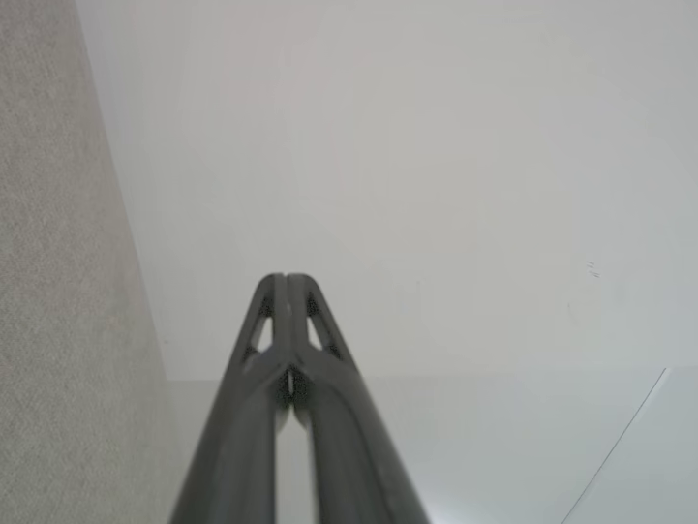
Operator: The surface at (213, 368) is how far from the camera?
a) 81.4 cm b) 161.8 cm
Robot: a
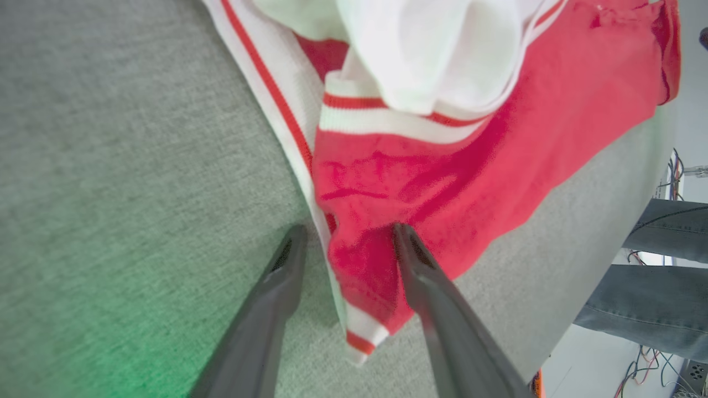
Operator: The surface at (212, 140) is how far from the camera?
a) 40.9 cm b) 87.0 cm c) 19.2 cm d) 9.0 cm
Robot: d
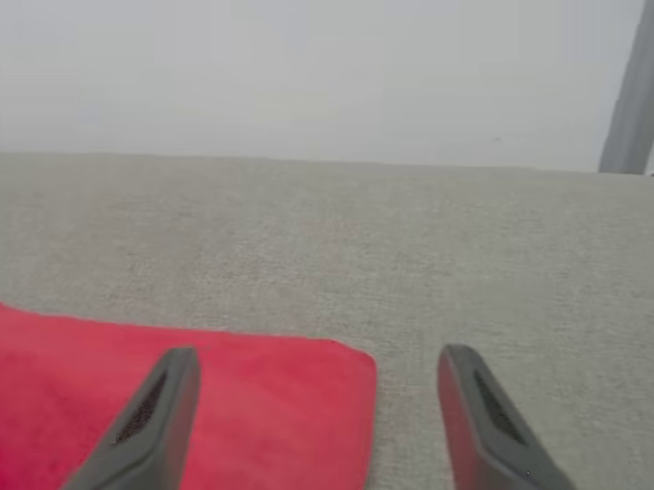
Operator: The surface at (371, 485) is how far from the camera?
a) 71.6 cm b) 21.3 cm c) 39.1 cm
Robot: b
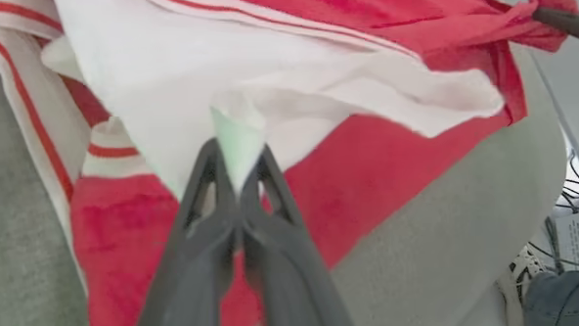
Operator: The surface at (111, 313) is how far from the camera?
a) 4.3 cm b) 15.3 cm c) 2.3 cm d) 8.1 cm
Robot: b
